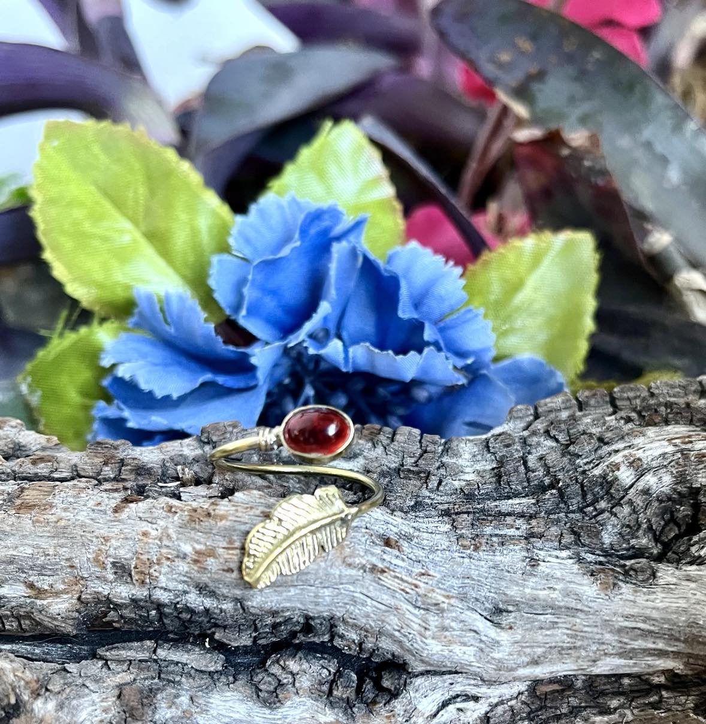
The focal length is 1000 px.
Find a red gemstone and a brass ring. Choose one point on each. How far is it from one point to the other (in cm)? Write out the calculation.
Red gemstone: at (316, 431), depth ≈ 12.5 cm
Brass ring: at (299, 512), depth ≈ 11.6 cm
Difference in the image plane ≈ 0.9 cm
Depth difference = 12.5 - 11.6 = 0.9 cm
Distance = √(difference in the image plane² + depth difference²) = √(0.9² + 0.9²) = 1.3 cm
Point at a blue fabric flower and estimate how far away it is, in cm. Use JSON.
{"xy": [314, 337], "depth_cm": 13.4}
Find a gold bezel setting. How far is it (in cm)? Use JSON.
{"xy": [315, 455], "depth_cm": 12.3}
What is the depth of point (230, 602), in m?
0.115
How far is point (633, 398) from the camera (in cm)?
13.0
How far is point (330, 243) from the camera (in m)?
0.133
